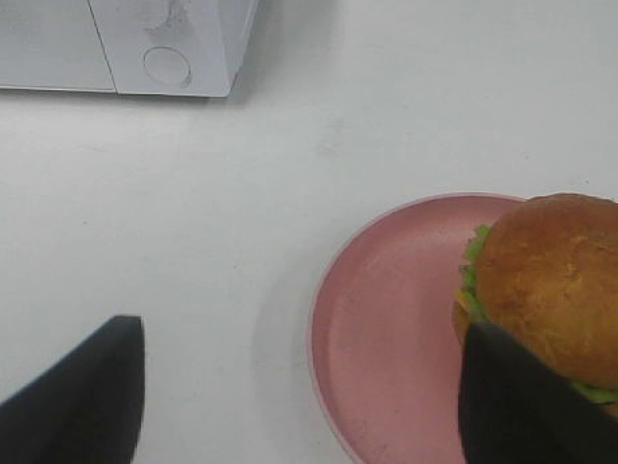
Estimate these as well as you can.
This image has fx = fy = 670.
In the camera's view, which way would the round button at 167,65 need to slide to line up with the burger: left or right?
Right.

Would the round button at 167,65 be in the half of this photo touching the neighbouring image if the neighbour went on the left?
Yes.

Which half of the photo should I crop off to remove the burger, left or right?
Right.

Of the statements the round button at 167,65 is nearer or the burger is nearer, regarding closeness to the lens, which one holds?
The burger is nearer.

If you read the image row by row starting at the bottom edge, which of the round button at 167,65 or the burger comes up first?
The burger.

